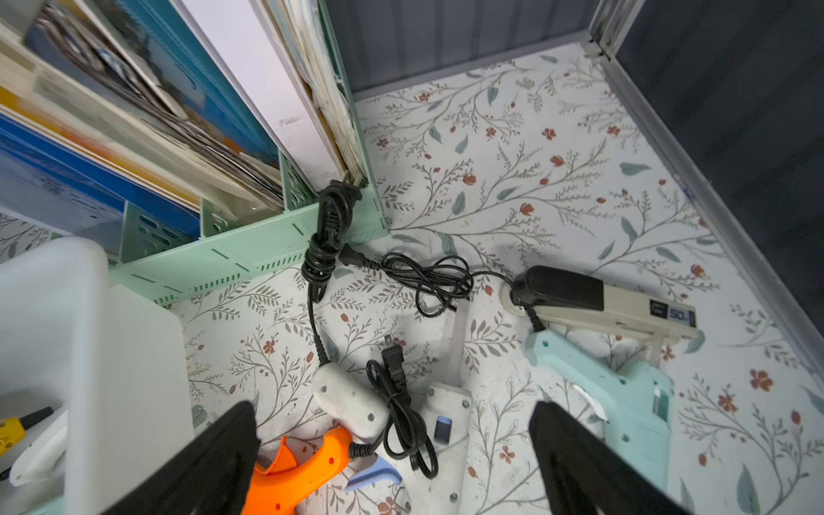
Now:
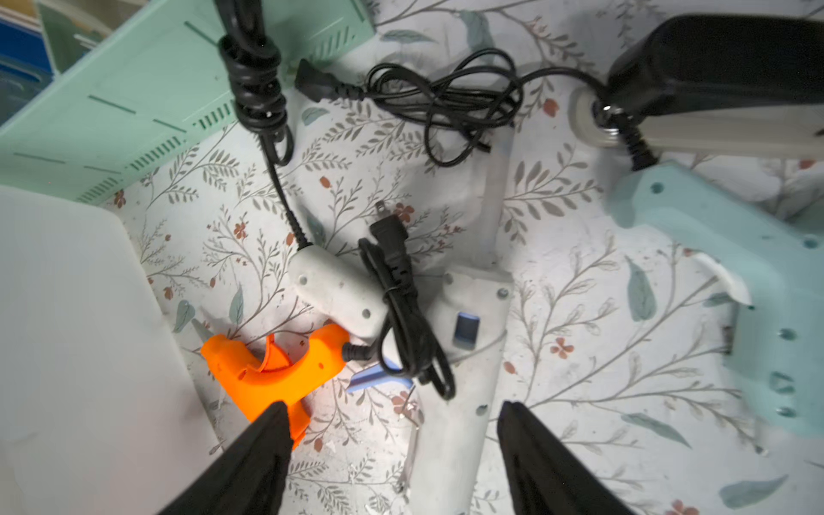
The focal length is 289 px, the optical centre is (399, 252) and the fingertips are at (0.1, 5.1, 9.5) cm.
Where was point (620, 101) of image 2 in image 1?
[520, 295]
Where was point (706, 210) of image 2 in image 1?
[571, 358]
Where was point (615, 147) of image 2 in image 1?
[525, 317]
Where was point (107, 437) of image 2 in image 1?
out of view
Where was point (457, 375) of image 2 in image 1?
[439, 461]
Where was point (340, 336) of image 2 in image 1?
[346, 436]
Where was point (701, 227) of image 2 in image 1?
[570, 368]
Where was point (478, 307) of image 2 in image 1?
[450, 412]
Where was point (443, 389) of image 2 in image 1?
[428, 471]
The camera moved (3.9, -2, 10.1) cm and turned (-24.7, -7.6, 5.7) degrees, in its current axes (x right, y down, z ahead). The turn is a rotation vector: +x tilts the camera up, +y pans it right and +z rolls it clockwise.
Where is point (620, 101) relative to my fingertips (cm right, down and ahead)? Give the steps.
In image 1: (520, 295)
Lens distortion: small, but non-square pixels can throw off triangulation
Estimated depth ~ 13.1 cm
Right of the camera ~ 10.1 cm
Down from the camera ~ -6.4 cm
From the fingertips = (right, down, depth) - fingertips = (10.1, -6.4, 13.1) - (0.1, 5.1, 9.5) = (10.0, -11.5, 3.6) cm
Between the fingers? no
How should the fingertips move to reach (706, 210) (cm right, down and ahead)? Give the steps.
In image 1: (571, 358)
Lens distortion: small
With the camera's turn undone = (571, 358) rotated by (24.7, 7.6, -5.7) degrees = (621, 213)
Parallax in x = 621 - 706 = -85 px
Pixels from centre = 621 - 399 = 222 px
Depth = (focal length * move right - pixels from centre * move ahead) / parallax = (289 * 3.9 - 222 * 10.1) / (-85) = (1127.1 - 2242.2) / (-85) = -1115.1 / (-85) = 13.1 cm
Right of the camera = (x - centre x) * depth / focal length = (706 - 399) * 13.1 / 289 = 13.9 cm
Down from the camera = (y - centre y) * depth / focal length = (210 - 252) * 13.1 / 289 = -1.9 cm
From the fingertips = (right, down, depth) - fingertips = (13.9, -1.9, 13.1) - (0.1, 5.1, 9.5) = (13.8, -7.0, 3.6) cm
Between the fingers? no
